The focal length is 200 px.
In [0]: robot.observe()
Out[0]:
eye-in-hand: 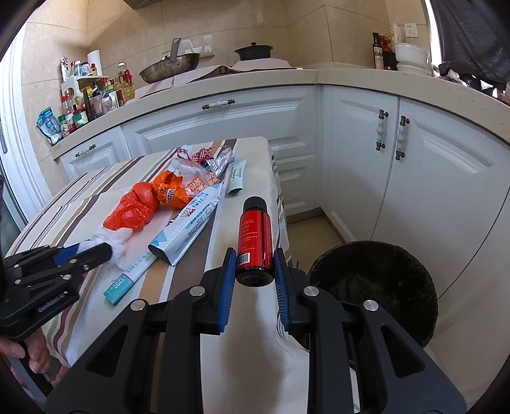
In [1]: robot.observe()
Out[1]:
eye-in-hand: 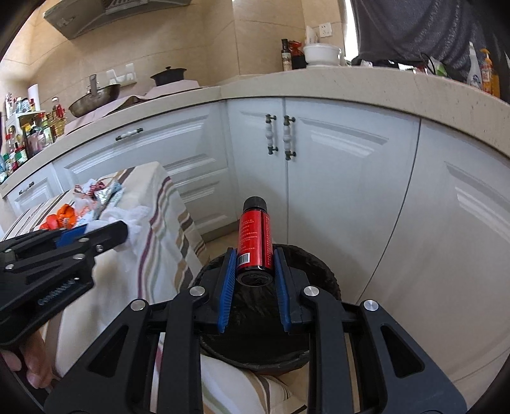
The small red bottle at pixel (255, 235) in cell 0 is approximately twenty-two millimetres in width.
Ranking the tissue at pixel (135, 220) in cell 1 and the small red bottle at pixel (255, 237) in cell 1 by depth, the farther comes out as the tissue.
